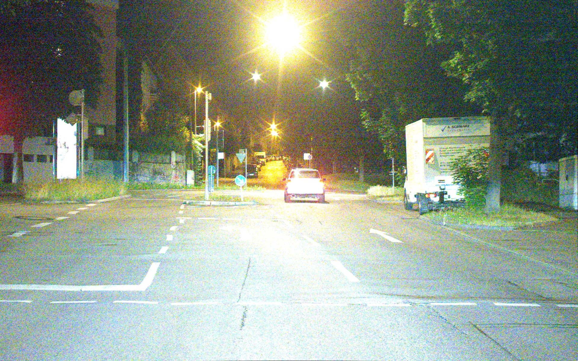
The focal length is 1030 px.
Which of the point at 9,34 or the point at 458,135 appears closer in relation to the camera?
the point at 458,135

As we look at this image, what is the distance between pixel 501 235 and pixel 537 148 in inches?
1265

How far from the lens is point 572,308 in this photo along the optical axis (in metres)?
11.4

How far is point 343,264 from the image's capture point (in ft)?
53.7

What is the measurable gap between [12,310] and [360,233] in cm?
1391

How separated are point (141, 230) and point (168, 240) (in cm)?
279

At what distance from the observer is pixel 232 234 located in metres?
22.7

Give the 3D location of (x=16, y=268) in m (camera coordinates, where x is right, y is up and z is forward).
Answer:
(-3.95, -1.34, 15.08)

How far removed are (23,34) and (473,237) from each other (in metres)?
32.3

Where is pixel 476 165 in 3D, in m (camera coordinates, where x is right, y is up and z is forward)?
(5.78, 0.33, 31.50)

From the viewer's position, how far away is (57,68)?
48.8m

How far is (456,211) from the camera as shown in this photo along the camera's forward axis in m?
30.2

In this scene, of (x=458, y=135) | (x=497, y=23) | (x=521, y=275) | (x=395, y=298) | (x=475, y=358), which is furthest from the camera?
(x=458, y=135)

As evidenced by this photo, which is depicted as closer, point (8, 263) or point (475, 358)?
point (475, 358)

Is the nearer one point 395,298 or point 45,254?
point 395,298

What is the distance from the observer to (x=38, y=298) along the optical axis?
11.8 meters

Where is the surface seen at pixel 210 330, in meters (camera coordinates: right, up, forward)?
(-0.72, -1.43, 9.69)

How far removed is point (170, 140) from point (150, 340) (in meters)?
64.1

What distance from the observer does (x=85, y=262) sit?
15986 mm

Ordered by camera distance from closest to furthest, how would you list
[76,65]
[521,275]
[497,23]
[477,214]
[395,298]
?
[395,298], [521,275], [497,23], [477,214], [76,65]

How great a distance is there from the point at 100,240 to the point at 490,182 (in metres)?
12.7

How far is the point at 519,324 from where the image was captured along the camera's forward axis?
1024 centimetres

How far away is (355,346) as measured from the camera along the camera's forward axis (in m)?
8.99
